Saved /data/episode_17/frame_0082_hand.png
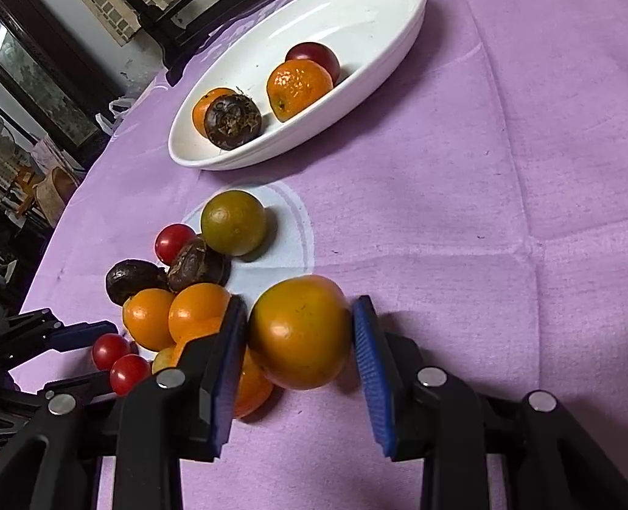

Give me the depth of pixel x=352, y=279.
About 6.5 inches.
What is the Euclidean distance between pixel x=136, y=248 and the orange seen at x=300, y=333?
Close to 10.0 inches.
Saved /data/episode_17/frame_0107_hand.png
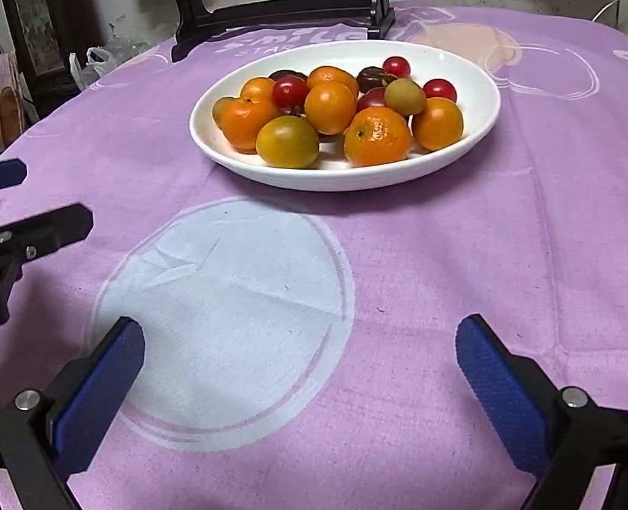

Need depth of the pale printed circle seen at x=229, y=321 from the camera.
7.5 inches.
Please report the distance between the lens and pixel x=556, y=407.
Around 2.6 inches.
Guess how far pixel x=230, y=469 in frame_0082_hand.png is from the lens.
Maybe 5.7 inches.
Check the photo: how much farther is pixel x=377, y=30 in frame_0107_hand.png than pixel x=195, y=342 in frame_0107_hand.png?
Roughly 9.8 inches farther from the camera.
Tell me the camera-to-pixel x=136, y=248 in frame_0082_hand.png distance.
The camera is 12.3 inches from pixel x=136, y=248 in frame_0082_hand.png.
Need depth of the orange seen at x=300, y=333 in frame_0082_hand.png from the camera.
4.5 inches, roughly.
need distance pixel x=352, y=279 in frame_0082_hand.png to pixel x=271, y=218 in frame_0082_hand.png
The distance is about 3.1 inches.
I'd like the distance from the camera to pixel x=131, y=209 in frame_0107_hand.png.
I'd say 10.5 inches.
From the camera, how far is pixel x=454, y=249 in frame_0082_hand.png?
Roughly 5.5 inches.
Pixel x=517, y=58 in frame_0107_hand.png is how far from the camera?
It's roughly 13.5 inches from the lens.
